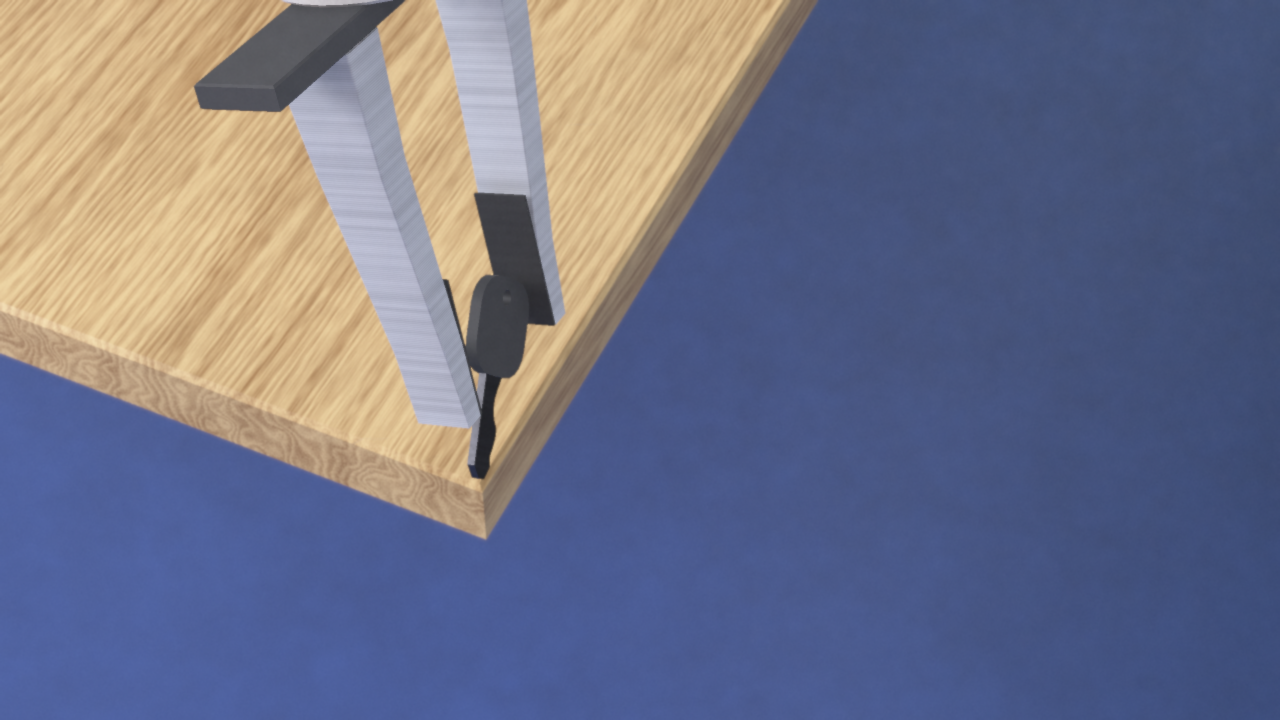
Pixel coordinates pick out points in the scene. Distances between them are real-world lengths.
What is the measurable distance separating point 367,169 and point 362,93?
19 mm

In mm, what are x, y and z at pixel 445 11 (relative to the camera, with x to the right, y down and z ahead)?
(-46, -82, 590)

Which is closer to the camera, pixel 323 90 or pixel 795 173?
pixel 323 90

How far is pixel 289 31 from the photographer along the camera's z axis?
1.718 feet

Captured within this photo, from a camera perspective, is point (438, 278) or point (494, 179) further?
point (494, 179)

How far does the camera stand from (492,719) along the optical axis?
1511mm

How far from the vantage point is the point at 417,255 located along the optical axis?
0.558m

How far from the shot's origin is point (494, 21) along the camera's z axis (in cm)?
58.5

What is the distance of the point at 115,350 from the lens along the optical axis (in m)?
0.828

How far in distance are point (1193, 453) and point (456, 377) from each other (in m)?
1.138

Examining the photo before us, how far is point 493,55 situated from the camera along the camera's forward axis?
591 mm

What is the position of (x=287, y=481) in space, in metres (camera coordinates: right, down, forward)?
(-0.230, 0.079, 1.626)

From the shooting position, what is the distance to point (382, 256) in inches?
21.99

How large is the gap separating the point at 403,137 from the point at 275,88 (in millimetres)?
389

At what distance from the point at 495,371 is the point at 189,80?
1.127ft

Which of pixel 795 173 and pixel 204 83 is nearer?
pixel 204 83

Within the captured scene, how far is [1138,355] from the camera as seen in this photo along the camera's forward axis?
169.4 centimetres
